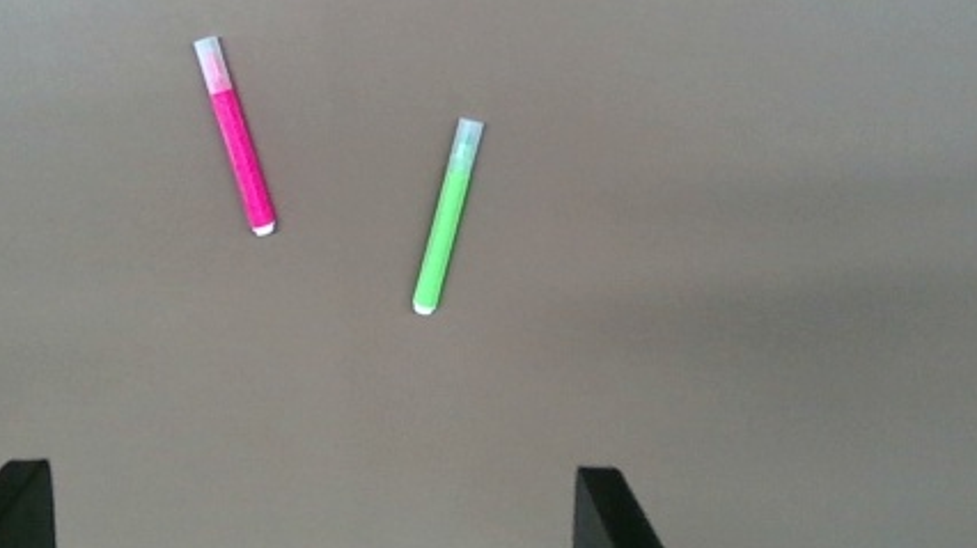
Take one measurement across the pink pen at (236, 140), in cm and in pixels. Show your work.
True span ≈ 13.3 cm
Edge pixels: (205, 37), (266, 234)
Span in the image = √((266 − 205)² + (234 − 37)²) = 206 px
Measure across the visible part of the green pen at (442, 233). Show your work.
True span ≈ 13.2 cm
Edge pixels: (422, 314), (471, 120)
Span in the image = √((471 − 422)² + (314 − 120)²) = 200 px
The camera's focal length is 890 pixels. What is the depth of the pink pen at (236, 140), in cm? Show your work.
Distance from the camera = focal length × true span / span in the image = 890 × 13.3 / 206 = 57.5 cm
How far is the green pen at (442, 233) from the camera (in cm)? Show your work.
Distance from the camera = focal length × true span / span in the image = 890 × 13.2 / 200 = 58.7 cm
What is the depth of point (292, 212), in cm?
58.7
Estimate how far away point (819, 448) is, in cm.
59.6
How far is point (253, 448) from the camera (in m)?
0.618
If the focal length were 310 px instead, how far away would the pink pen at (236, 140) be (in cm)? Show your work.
Distance from the camera = focal length × true span / span in the image = 310 × 13.3 / 206 = 20.0 cm
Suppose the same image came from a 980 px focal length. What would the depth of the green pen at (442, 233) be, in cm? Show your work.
Distance from the camera = focal length × true span / span in the image = 980 × 13.2 / 200 = 64.7 cm
